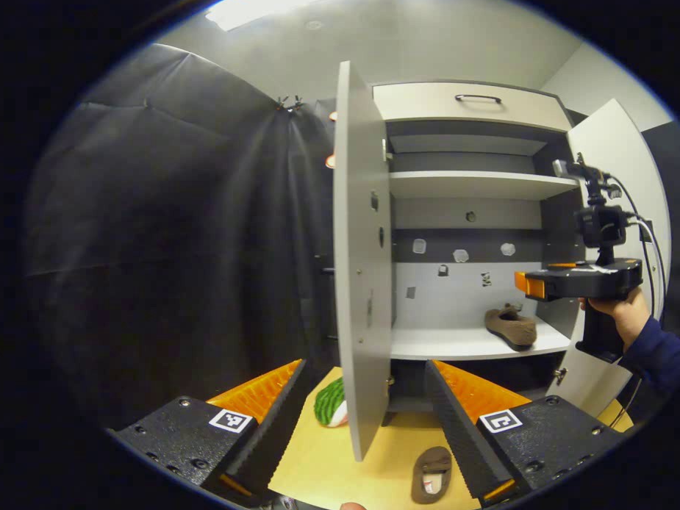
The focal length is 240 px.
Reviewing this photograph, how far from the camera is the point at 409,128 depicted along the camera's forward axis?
1.499 ft

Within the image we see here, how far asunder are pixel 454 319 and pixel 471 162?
559 millimetres

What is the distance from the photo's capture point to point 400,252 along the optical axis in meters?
0.686

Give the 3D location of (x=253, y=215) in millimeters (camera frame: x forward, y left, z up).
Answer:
(767, 299, 153)

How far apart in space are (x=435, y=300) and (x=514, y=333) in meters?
0.309

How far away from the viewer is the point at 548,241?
0.493 m

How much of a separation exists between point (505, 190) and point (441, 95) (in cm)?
30.9

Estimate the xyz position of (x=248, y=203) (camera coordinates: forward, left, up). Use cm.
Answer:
(73.9, 31.4, 19.4)

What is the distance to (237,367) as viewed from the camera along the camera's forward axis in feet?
1.953

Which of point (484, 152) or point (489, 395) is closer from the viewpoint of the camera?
point (489, 395)

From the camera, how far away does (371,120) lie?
0.343m

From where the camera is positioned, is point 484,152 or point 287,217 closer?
point 484,152

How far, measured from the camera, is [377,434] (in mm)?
459

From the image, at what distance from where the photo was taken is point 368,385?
30.3 cm

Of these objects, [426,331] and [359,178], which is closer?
[359,178]

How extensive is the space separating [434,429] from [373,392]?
1.194ft

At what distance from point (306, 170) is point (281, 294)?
593 millimetres

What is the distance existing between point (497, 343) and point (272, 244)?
811mm

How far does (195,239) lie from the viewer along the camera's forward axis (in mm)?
534

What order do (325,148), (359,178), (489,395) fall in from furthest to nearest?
(325,148) → (359,178) → (489,395)

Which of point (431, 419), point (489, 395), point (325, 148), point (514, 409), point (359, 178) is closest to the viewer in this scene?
point (514, 409)

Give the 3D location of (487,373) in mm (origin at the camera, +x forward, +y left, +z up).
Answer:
(518, -426, -407)

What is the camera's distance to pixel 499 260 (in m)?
0.589
